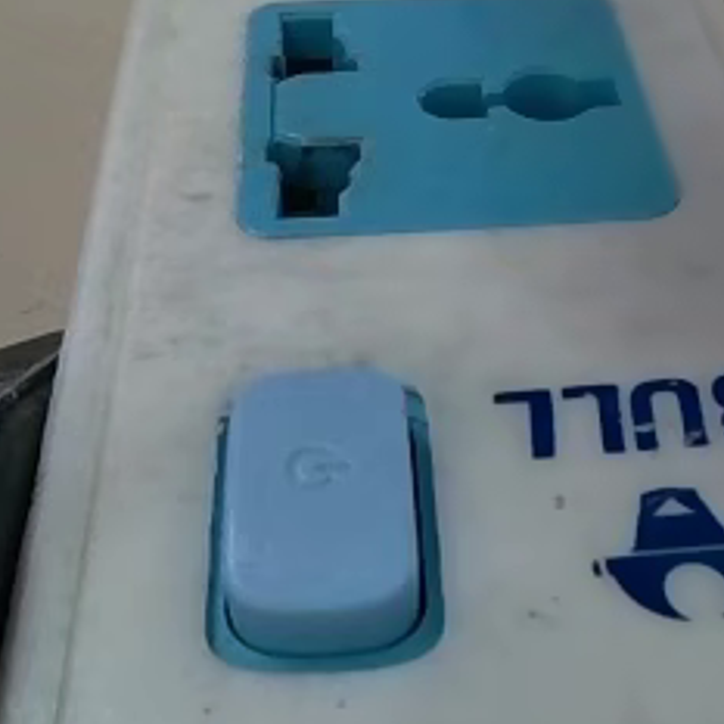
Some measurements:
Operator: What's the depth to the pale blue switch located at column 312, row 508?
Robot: About 6.7 cm.
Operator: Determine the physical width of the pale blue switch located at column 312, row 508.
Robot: About 1.0 cm.
